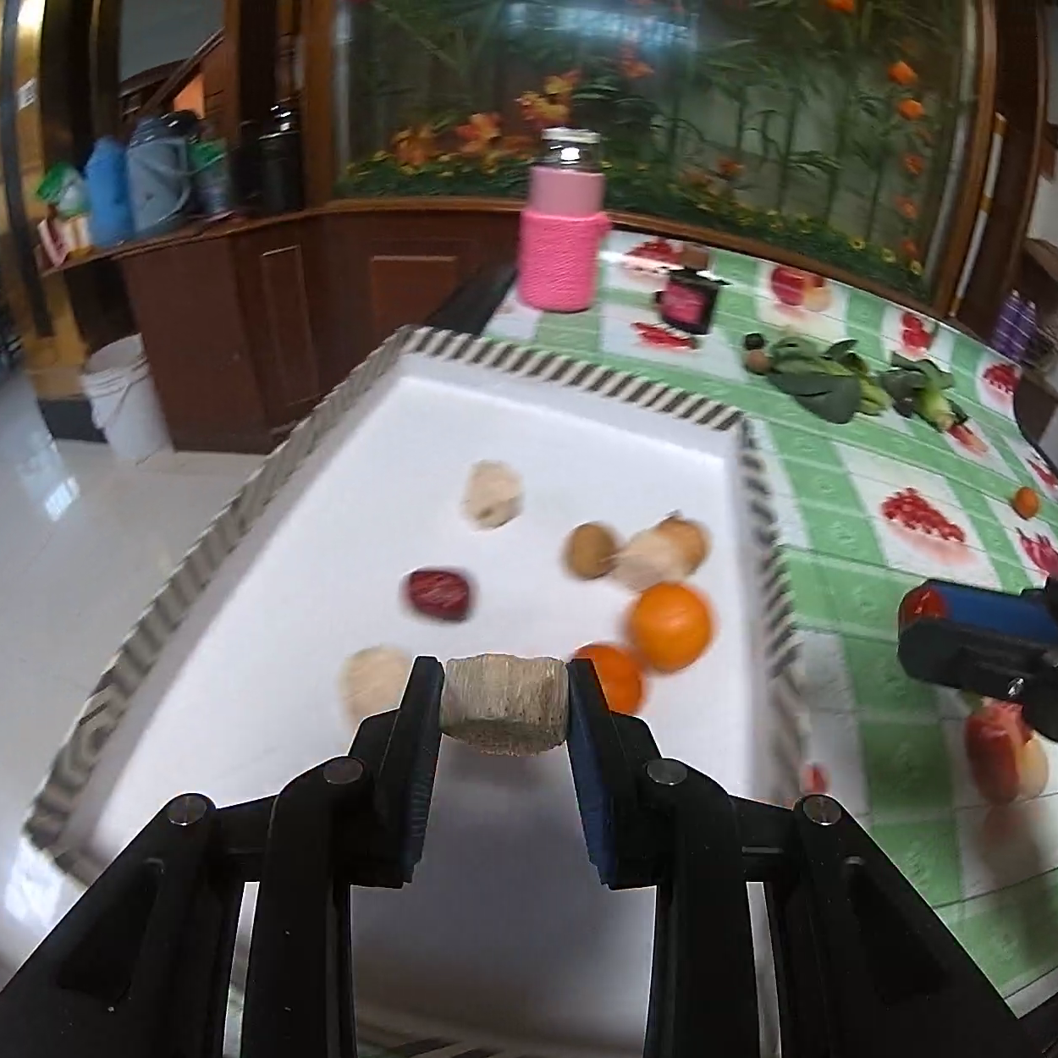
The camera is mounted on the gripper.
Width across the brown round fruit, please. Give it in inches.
Maybe 0.9 in.
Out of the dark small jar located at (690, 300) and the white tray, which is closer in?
It's the white tray.
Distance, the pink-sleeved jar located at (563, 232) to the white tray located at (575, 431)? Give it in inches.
The distance is about 9.6 in.
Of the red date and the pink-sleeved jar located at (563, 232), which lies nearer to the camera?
the red date
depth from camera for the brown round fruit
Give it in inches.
The depth is 8.5 in.
